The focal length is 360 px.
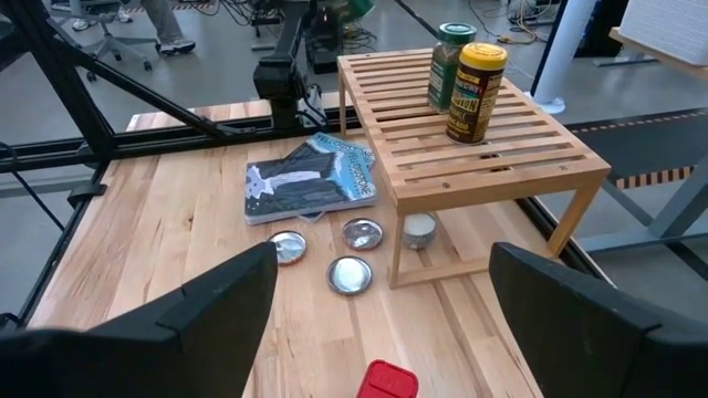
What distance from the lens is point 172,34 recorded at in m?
2.981

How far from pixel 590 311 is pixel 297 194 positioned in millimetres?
560

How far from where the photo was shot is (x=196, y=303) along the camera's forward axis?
0.064 m

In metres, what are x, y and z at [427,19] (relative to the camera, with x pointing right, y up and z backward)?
(0.792, 1.885, -3.760)

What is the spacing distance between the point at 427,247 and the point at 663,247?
5.081ft

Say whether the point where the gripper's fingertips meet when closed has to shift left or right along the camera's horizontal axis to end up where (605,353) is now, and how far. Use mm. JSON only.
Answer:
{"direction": "right", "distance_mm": 36}

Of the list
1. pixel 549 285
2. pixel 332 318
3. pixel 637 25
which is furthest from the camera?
pixel 637 25

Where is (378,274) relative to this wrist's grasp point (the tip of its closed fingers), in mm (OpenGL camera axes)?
(26, -89, -391)

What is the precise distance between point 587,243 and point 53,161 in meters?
1.757

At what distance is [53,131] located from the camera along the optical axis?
2.192 meters

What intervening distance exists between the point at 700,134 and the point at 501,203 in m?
2.464

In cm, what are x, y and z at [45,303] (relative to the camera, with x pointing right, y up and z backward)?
(-41.3, -14.2, -47.8)

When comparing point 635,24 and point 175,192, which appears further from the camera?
point 635,24

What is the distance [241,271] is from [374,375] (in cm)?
28.6

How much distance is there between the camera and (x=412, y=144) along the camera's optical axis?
0.442 m

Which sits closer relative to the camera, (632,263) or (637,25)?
(637,25)

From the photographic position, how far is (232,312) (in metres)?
0.072

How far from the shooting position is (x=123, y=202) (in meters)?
0.626

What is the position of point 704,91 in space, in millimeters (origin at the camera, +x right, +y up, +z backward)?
(2603, 789, -2634)

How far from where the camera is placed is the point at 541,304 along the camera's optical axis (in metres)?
0.082

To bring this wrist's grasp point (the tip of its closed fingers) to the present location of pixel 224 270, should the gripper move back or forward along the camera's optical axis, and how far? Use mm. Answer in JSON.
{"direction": "back", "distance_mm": 29}

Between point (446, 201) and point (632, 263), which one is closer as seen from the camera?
point (446, 201)

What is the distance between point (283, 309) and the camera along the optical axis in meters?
0.464

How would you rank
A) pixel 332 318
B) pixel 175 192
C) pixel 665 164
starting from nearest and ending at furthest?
pixel 332 318 < pixel 175 192 < pixel 665 164

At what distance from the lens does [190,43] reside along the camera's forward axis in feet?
10.104

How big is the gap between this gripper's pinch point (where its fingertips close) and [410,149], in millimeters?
340

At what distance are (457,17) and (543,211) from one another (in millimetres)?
3879
